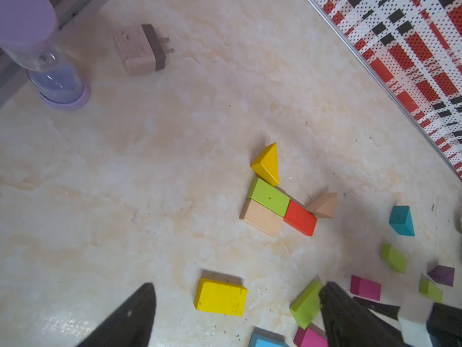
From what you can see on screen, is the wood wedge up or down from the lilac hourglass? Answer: down
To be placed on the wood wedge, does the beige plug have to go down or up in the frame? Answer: down
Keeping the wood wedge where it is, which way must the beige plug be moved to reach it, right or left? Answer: right
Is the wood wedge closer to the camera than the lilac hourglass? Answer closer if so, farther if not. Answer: farther
